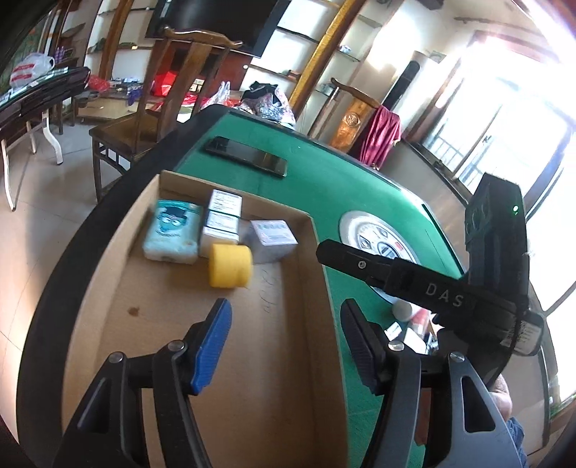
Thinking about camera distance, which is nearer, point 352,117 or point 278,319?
point 278,319

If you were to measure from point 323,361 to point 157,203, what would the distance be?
229 mm

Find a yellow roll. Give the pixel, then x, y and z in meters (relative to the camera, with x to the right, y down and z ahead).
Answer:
(230,265), at (-0.045, 0.018, 0.178)

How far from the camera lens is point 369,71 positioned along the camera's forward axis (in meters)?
1.428

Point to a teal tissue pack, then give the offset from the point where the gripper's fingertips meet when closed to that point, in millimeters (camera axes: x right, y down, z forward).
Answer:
(173,230), offset (-106, -47, 60)

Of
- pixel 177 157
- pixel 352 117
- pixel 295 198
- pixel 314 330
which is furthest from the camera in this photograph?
pixel 352 117

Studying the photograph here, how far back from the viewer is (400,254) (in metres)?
0.401

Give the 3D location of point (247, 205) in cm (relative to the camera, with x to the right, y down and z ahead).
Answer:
(-4.6, -4.6, 26.3)

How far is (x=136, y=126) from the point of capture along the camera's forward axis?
0.574m

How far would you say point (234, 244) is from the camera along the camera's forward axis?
7.92 inches

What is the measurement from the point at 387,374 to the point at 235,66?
89.21 inches

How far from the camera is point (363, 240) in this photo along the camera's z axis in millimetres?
369

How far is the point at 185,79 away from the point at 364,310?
0.906 meters

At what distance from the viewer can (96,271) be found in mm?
121

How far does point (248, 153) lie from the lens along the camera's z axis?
390 millimetres

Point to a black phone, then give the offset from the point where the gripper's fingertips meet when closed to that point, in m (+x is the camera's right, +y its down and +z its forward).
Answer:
[247, 157], offset (-0.071, -0.192, 0.246)

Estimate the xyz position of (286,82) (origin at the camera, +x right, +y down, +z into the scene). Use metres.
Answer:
(-0.002, -1.515, 1.682)

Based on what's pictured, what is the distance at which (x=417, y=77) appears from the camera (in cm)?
121.6

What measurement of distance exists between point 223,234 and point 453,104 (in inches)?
91.97

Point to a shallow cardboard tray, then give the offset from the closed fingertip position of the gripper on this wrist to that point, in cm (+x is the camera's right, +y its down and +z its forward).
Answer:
[230, 378], offset (-4.4, 7.2, 1.8)
